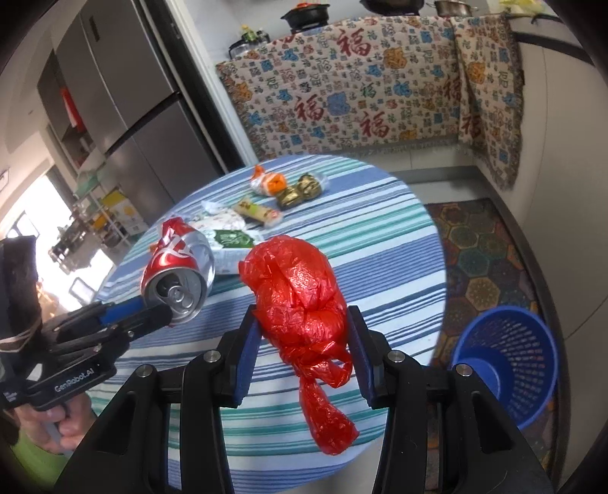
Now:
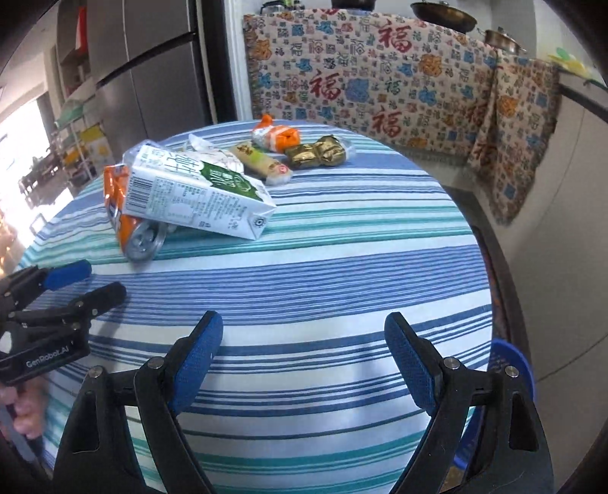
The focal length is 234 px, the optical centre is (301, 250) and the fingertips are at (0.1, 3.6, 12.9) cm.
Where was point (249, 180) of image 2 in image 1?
[248, 233]
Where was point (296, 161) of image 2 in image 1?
[284, 203]
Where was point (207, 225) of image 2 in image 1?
[227, 271]
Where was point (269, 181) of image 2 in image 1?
[266, 225]
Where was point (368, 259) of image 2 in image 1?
[339, 269]
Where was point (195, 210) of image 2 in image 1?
[217, 264]
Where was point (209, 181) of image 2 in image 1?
[221, 244]
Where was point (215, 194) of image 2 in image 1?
[226, 252]
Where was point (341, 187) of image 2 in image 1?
[320, 215]
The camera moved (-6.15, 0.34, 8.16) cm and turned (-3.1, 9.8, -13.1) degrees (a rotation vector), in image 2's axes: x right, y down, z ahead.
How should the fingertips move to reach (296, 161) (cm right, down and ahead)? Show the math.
Same point in image 1: (284, 203)
Lens distortion: small
With the camera's turn undone = (284, 203) rotated by (3.1, -9.8, 13.1) degrees = (256, 181)
Parallax in x = 256 − 296 = -40 px
Pixels from centre = 256 − 301 = -45 px
Depth = (focal length × move right − pixels from centre × move ahead) ÷ parallax = (234 × (-6.15) − (-45) × 8.16) ÷ (-40) = (-1439.1 − (-367.2)) ÷ (-40) = -1071.9 ÷ (-40) = 26.8 cm
Right of the camera ≈ -0.6 cm
Down from the camera ≈ -10.8 cm
Offset = (right, down, depth) − fingertips = (-0.6, -10.8, 26.8) − (0.1, 3.6, 12.9) = (-0.7, -14.4, 13.9) cm
If I closed now, would that point be between the fingertips? no
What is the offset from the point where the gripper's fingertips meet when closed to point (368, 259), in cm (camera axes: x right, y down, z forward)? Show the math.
Same point in image 1: (339, 269)
Lens distortion: small
With the camera's turn undone = (339, 269) rotated by (3.1, -9.8, 13.1) degrees = (295, 260)
Parallax in x = 295 − 368 = -73 px
Pixels from centre = 295 − 301 = -6 px
Depth = (focal length × move right − pixels from centre × move ahead) ÷ parallax = (234 × (-6.15) − (-6) × 8.16) ÷ (-73) = (-1439.1 − (-48.96)) ÷ (-73) = -1390.14 ÷ (-73) = 19.0 cm
Right of the camera ≈ 5.6 cm
Down from the camera ≈ 0.7 cm
Offset = (right, down, depth) − fingertips = (5.6, 0.7, 19.0) − (0.1, 3.6, 12.9) = (5.5, -2.9, 6.1) cm
If I closed now, would that point be between the fingertips? no
